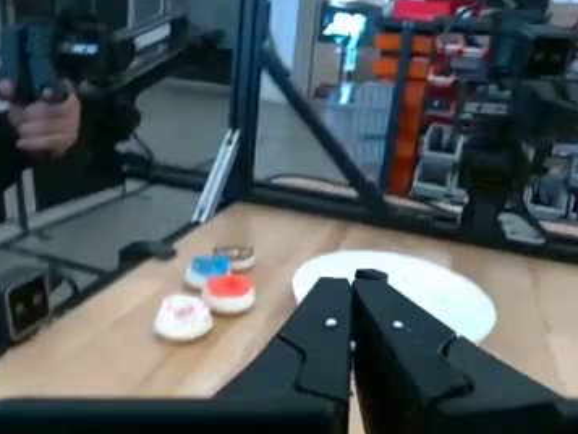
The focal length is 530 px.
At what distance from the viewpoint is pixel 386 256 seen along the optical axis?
584mm

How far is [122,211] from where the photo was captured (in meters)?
2.891

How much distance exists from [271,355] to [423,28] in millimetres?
2346

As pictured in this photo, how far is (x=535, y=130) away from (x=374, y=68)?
2151 millimetres

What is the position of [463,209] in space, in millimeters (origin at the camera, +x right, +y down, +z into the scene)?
(242, -10, 721)

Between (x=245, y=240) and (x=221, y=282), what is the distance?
0.159 m

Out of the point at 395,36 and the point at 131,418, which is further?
the point at 395,36

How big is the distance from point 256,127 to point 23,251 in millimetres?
1887

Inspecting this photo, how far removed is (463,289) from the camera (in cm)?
52.5

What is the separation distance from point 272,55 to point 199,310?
41.0cm

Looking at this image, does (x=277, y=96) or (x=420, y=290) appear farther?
(x=277, y=96)

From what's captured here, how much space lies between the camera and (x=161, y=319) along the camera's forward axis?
437 millimetres

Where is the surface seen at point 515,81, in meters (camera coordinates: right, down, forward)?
(0.229, -0.136, 0.519)

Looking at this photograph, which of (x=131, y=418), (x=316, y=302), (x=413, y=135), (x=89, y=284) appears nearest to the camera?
(x=131, y=418)

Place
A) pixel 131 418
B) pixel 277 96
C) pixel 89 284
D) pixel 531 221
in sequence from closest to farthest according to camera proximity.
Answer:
pixel 131 418 < pixel 89 284 < pixel 531 221 < pixel 277 96

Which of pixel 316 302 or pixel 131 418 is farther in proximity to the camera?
pixel 316 302

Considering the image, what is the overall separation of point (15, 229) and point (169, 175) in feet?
6.142

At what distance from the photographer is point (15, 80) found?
0.557m

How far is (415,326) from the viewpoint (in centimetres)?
7.8

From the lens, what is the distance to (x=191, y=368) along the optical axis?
400 millimetres

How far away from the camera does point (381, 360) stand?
79 mm

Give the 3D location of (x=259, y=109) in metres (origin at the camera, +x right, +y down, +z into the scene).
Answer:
(-0.044, -0.165, 0.800)

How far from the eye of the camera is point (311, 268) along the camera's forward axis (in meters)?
0.540
